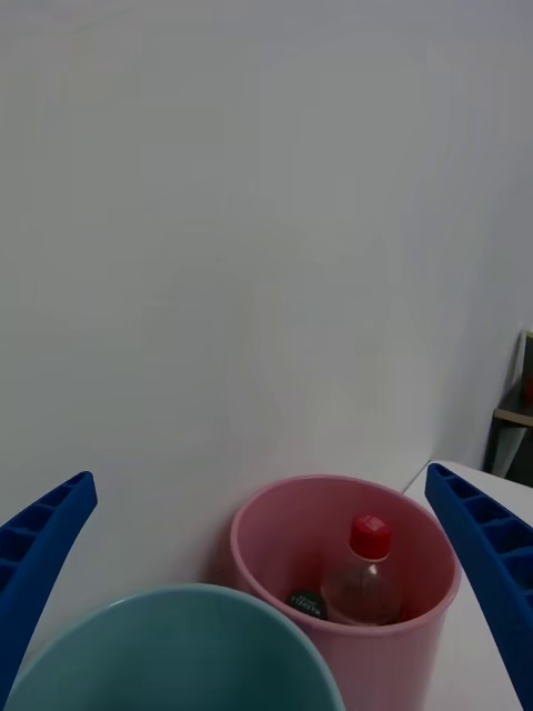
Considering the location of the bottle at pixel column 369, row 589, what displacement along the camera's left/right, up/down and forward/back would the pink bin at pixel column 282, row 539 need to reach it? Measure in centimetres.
right 7 centimeters; down 2 centimeters; back 4 centimeters
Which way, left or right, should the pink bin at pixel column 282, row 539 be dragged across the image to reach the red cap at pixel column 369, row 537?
right
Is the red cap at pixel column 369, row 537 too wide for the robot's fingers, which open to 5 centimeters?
no
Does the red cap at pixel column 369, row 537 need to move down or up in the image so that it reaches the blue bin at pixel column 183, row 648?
down
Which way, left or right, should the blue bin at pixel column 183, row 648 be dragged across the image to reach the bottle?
right
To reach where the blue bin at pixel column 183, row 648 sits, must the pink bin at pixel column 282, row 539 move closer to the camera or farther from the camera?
closer
